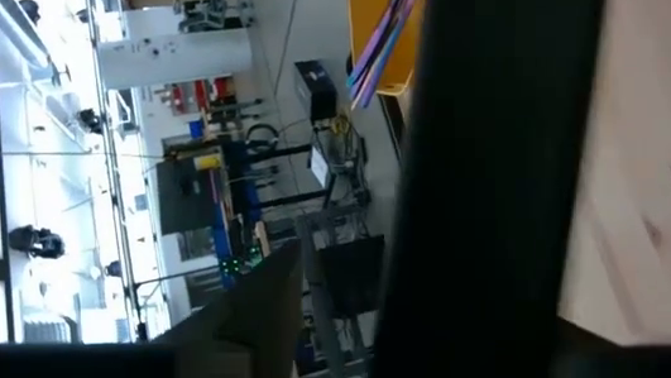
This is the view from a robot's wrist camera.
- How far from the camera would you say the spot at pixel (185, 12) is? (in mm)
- Roughly 4776 mm from the viewpoint.
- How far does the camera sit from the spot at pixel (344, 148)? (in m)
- I'd estimate 3.378 m.
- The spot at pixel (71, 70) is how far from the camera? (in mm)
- The depth is 4184 mm.
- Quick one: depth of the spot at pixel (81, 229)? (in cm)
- Roughly 398.6 cm from the viewpoint.
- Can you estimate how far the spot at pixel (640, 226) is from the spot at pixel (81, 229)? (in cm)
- The distance is about 463.6 cm.
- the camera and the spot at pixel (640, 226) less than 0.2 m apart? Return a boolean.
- False
